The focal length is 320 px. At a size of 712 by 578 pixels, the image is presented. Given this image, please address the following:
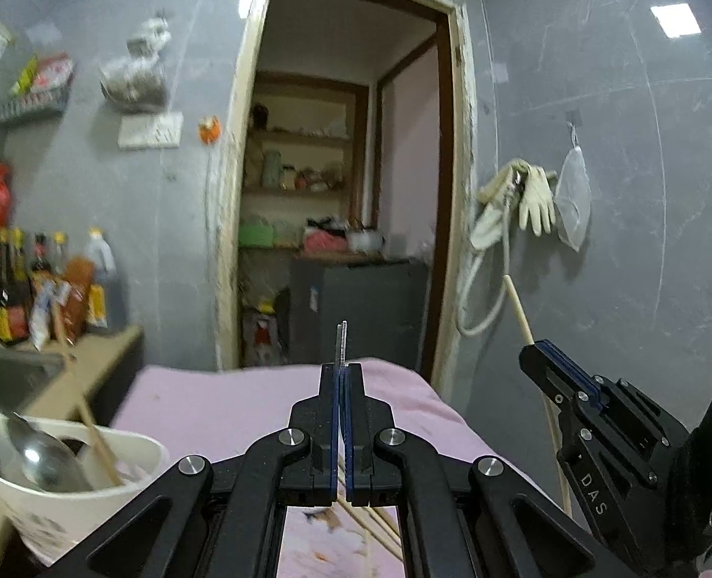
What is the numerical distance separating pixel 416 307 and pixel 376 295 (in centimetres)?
22.2

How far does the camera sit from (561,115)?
0.68m

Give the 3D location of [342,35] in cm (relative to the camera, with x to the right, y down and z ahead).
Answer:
(-5.4, -162.8, 156.6)

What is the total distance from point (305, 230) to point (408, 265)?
0.88 metres

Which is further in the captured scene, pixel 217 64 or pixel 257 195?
pixel 257 195

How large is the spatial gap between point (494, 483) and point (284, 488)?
50mm

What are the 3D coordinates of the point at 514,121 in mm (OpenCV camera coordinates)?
(532, -550, 856)

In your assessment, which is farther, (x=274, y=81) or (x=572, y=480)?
(x=274, y=81)

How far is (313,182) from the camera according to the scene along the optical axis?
6.787 ft

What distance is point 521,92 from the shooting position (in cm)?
80.0

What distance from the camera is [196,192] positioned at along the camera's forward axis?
27.13 inches

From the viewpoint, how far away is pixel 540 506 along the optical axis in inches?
1.96

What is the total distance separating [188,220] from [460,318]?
76.9 centimetres

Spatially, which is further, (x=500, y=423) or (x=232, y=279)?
(x=500, y=423)

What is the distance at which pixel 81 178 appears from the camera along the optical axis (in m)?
0.55

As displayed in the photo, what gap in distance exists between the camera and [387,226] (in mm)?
1887

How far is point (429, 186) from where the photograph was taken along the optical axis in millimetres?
1430
